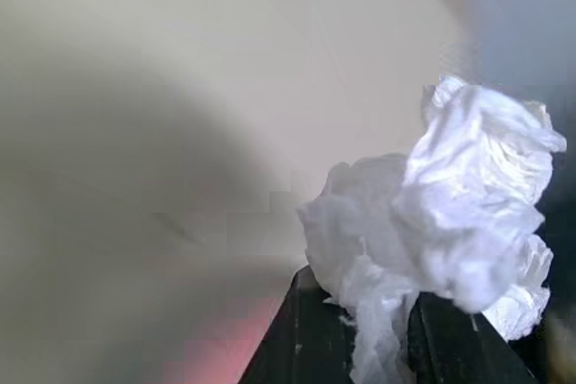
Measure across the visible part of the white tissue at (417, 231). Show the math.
Physical span ≈ 4.1 cm
Endpoints: (357, 164), (514, 337)
Apparent span = √((514 - 357)² + (337 - 164)²) = 234 px
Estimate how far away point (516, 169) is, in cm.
9.2
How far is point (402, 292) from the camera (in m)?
0.073
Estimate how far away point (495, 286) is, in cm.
7.5
